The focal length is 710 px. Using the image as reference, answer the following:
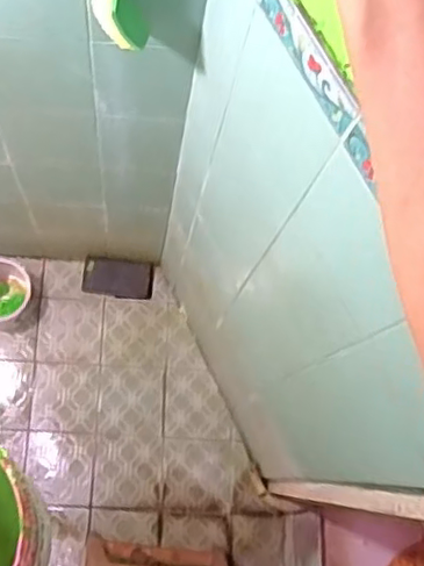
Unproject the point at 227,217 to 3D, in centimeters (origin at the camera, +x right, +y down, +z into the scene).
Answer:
(3.0, -13.3, 144.8)

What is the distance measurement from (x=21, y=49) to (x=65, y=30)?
10.2cm

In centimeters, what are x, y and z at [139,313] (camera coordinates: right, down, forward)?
(-24.0, 9.8, 236.8)

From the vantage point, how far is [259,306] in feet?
4.79

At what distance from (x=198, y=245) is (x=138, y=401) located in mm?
673

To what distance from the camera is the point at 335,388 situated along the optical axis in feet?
4.04

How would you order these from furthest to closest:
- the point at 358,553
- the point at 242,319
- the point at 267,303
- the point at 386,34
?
the point at 358,553 > the point at 242,319 > the point at 267,303 > the point at 386,34

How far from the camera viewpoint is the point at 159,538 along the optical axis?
87.53 inches

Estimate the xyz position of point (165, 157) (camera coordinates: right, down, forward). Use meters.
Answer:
(-0.103, -0.278, 1.557)

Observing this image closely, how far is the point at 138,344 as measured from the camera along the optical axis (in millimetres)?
2348

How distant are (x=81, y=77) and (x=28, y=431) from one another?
1393 millimetres

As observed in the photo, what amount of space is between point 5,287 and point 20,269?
0.08 metres

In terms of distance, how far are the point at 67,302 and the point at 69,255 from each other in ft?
0.53

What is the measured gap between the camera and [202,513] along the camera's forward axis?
88.01 inches

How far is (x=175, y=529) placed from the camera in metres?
2.22

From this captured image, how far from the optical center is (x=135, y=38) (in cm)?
100.7

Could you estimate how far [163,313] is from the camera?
7.788 ft

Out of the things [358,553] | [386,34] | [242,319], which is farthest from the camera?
[358,553]

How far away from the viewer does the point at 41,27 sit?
1.09m

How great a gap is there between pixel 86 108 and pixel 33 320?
44.25 inches

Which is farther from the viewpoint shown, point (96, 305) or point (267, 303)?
point (96, 305)

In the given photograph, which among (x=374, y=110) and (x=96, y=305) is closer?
(x=374, y=110)

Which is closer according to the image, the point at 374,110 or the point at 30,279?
the point at 374,110
